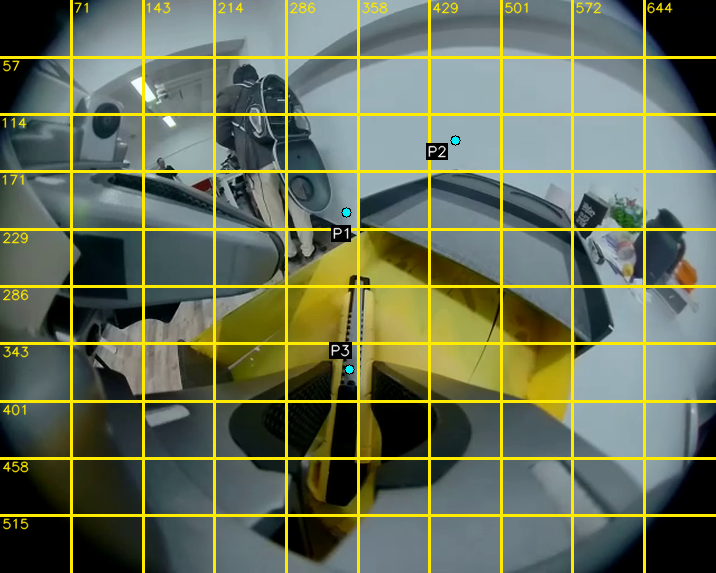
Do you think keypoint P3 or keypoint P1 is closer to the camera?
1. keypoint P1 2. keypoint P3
2

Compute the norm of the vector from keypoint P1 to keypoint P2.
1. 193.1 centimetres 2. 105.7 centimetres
2

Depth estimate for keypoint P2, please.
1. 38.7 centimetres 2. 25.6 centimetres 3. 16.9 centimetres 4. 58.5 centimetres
4

